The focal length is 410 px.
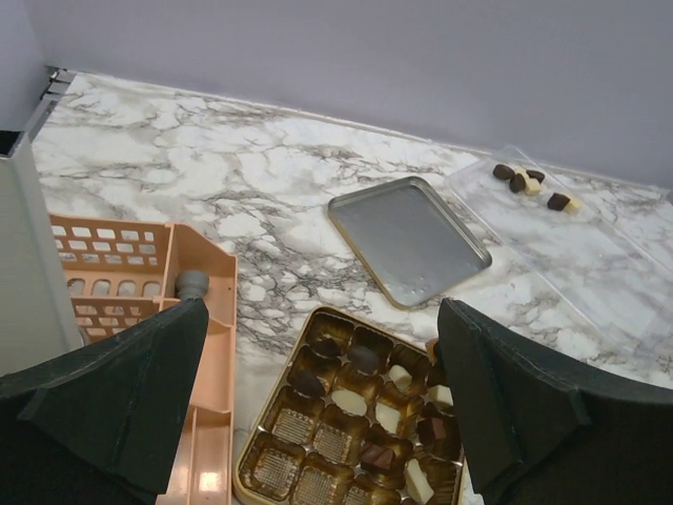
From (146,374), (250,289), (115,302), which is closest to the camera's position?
(146,374)

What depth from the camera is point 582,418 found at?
6.2cm

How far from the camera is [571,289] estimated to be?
605 millimetres

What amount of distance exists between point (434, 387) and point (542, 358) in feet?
1.132

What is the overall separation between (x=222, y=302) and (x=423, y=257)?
273 millimetres

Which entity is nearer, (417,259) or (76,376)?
(76,376)

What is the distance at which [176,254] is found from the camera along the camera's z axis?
407mm

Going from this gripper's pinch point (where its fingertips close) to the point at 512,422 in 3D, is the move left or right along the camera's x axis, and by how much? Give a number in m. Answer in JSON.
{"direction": "right", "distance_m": 0.044}

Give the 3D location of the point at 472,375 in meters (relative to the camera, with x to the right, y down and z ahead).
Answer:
(0.036, 0.032, 0.112)

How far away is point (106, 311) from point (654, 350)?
2.256 ft

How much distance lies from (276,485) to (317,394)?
0.271ft

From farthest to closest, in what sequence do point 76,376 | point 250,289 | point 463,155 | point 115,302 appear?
point 463,155, point 250,289, point 115,302, point 76,376

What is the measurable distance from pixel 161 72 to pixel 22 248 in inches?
22.97

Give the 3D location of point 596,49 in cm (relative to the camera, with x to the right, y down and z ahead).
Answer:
(39.4, -31.9, 62.5)

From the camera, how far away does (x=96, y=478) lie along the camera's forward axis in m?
0.081

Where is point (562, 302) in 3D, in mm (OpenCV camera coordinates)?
(317, 64, 585)

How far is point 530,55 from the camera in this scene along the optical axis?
629mm

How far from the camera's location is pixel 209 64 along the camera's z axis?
62.3cm

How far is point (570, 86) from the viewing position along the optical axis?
674 mm

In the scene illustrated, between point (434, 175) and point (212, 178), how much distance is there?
354 mm

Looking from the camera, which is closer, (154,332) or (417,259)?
(154,332)

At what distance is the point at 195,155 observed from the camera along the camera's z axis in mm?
567

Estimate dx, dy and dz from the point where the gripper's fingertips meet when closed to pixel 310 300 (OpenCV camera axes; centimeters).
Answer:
(-2.7, 3.1, 33.0)

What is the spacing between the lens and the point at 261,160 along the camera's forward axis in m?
0.595

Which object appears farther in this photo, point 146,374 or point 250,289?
point 250,289

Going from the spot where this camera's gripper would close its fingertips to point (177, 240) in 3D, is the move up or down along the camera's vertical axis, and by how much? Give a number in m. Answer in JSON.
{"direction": "up", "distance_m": 0.036}

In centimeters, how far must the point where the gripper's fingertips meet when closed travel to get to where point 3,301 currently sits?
12.3
